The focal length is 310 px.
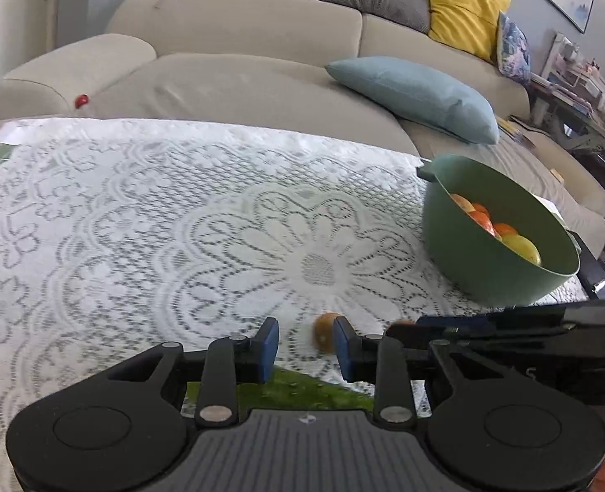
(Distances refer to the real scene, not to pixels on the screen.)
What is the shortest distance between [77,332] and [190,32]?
1.127 m

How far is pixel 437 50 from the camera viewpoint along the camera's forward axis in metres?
1.021

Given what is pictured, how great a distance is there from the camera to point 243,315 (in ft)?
0.687

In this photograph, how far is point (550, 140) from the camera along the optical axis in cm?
102.7

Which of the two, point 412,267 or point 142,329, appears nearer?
point 142,329

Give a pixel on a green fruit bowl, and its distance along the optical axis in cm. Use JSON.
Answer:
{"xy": [491, 265], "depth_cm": 21.5}

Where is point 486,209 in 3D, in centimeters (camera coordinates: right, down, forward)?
(23.2, -4.7, 33.7)

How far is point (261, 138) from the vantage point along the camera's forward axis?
0.418 m

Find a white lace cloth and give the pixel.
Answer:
[182, 223]

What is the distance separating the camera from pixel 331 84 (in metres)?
0.699

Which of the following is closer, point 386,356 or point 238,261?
point 386,356

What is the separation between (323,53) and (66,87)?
87.4cm

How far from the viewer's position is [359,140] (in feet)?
1.681

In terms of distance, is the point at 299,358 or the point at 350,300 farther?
the point at 350,300

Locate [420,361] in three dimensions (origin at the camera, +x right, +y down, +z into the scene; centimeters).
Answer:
(4.0, 3.9, 9.4)

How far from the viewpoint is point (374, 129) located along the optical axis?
0.571 m

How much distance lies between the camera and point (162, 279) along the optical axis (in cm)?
21.6

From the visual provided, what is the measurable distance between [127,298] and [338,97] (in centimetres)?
61.9

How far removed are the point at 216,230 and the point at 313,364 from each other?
0.473 ft
